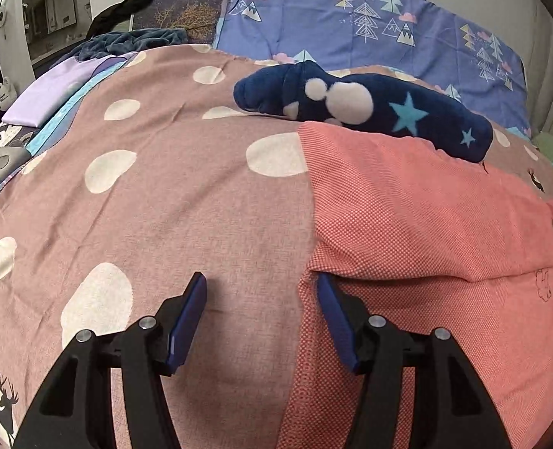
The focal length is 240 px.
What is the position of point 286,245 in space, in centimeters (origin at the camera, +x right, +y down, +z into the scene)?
(0.6, 1.2, 14.0)

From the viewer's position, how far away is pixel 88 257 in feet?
0.44

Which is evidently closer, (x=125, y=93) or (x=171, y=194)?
(x=171, y=194)

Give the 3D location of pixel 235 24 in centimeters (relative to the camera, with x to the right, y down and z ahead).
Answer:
(-13.6, -72.0, 60.9)

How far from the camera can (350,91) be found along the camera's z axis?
0.25 metres

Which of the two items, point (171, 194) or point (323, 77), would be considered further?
point (323, 77)

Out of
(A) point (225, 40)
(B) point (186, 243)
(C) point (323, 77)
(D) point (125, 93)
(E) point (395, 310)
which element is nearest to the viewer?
(E) point (395, 310)

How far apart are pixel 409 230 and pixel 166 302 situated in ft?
0.44

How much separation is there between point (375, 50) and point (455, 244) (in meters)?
0.84

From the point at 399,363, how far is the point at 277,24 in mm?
956

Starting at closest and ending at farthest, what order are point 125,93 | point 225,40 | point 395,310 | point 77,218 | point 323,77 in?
point 395,310 → point 77,218 → point 323,77 → point 125,93 → point 225,40

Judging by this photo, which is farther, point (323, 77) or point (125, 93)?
point (125, 93)

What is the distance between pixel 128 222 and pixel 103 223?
3.2 centimetres

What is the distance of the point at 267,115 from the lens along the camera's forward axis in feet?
1.02

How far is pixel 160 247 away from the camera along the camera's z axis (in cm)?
13.7

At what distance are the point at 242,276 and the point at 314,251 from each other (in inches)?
1.74

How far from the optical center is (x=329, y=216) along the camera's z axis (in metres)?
0.13

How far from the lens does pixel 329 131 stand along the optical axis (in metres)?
0.19

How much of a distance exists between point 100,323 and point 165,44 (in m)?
0.90

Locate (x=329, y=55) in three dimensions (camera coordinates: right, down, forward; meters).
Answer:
(0.196, -0.585, 0.653)

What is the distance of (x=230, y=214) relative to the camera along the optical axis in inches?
6.08

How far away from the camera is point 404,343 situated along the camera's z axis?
0.229ft

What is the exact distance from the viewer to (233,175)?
0.18 m
